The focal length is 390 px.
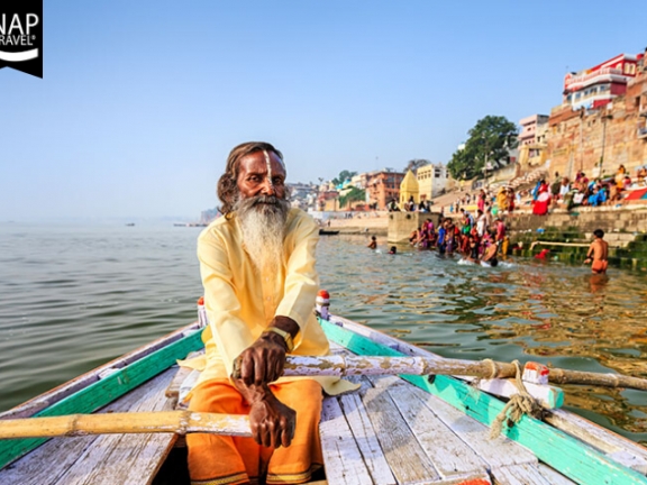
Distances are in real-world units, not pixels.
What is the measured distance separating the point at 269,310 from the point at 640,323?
6.89m

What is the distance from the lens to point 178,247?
3068 centimetres

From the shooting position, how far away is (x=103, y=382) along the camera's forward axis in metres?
2.56

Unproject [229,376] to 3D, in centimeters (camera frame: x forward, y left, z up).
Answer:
(193, 47, -67)

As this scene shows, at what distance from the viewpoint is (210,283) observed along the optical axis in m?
2.10

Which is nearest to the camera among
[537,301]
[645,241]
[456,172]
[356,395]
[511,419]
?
[511,419]

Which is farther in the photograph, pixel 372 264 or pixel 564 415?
pixel 372 264

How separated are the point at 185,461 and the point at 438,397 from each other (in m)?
1.64

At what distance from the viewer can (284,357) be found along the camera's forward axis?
1.75 meters

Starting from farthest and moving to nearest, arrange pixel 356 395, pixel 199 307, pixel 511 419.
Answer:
pixel 199 307 → pixel 356 395 → pixel 511 419

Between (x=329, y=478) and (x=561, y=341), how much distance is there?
202 inches

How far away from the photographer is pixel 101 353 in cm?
548

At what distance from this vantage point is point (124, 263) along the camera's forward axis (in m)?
17.2

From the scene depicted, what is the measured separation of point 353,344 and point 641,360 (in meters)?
3.75

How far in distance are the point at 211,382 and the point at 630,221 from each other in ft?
57.4

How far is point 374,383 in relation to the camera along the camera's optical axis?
9.31ft

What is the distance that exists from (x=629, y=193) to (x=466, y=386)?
21.9 meters

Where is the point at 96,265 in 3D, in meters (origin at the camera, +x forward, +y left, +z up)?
(16.03, 9.40, -0.95)

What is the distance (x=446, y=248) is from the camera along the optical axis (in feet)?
67.3

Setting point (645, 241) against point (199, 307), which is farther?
point (645, 241)

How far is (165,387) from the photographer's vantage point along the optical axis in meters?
2.87

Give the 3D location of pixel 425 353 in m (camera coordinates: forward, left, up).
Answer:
(3.15, -0.82, -0.90)

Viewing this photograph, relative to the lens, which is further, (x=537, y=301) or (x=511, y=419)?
(x=537, y=301)
